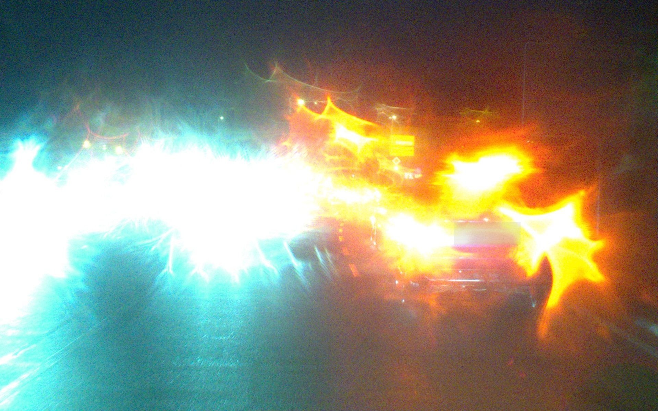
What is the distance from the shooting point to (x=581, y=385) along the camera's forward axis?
924cm

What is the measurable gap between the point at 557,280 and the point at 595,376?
10.2 ft

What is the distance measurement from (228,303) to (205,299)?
1.57ft

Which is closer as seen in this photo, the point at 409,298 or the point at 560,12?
the point at 409,298

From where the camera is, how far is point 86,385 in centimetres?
900

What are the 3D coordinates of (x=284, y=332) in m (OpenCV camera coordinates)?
(-0.44, 1.35, 12.15)

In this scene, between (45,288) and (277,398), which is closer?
(277,398)

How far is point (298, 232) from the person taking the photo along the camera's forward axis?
47556 millimetres

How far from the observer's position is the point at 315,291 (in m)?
16.8

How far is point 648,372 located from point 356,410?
10.7ft

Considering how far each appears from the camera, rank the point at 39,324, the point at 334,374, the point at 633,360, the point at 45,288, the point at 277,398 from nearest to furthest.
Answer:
1. the point at 277,398
2. the point at 334,374
3. the point at 633,360
4. the point at 39,324
5. the point at 45,288

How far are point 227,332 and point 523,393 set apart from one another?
4.13m

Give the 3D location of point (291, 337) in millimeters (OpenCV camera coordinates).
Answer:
(-355, 1340, 11642)

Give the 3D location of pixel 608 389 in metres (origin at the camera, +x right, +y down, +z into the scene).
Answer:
(2.17, 1.45, 9.05)

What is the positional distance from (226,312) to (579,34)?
65.2ft

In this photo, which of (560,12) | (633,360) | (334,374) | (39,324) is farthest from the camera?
(560,12)

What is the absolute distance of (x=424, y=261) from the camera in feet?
42.1

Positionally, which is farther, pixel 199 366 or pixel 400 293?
pixel 400 293

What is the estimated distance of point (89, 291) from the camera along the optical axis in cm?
1627

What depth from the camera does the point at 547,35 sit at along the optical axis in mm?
31332

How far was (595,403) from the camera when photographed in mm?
8536

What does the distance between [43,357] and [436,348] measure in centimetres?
391

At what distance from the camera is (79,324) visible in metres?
12.4
